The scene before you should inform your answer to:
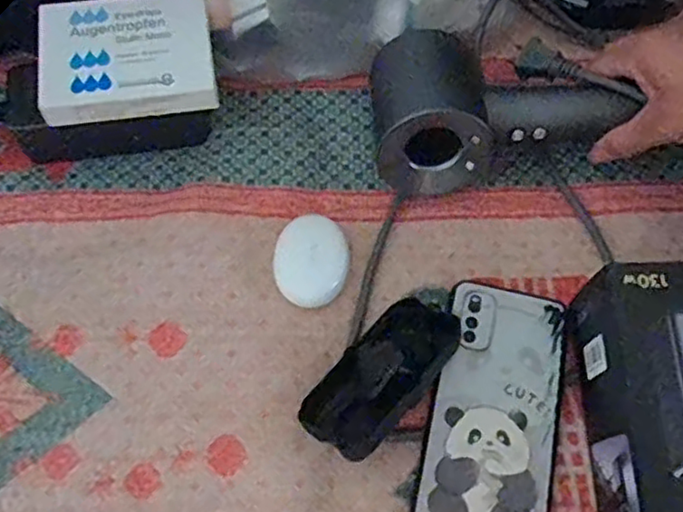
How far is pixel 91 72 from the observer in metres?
0.421

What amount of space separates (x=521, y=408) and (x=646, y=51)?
23.5 centimetres

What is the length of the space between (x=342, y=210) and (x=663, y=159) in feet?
0.766

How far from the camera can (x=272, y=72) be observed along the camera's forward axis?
19.62 inches

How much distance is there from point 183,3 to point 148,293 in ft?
0.654

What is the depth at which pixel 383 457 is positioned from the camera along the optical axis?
0.397m

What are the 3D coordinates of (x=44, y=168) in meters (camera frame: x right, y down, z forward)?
(-0.214, -0.063, 0.468)

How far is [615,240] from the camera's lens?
0.455 m

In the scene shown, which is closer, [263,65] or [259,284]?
[259,284]

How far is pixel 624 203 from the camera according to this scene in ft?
1.535

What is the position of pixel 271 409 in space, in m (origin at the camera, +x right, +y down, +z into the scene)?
(-0.043, 0.094, 0.399)

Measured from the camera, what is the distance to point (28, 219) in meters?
0.447

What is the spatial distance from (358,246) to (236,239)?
0.084 m

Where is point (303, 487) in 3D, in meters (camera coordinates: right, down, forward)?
(-0.022, 0.136, 0.384)

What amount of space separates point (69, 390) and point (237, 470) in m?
0.113

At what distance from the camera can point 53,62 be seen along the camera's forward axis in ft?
1.383

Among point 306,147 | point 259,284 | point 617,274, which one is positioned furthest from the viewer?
point 306,147

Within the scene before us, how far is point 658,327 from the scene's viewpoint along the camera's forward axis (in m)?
0.353

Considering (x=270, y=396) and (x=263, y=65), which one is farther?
(x=263, y=65)

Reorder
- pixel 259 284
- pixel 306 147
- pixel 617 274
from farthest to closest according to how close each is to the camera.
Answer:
pixel 306 147 > pixel 259 284 > pixel 617 274

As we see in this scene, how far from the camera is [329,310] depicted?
43.3 centimetres

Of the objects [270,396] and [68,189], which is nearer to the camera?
[270,396]

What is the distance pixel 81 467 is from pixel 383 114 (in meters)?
0.313
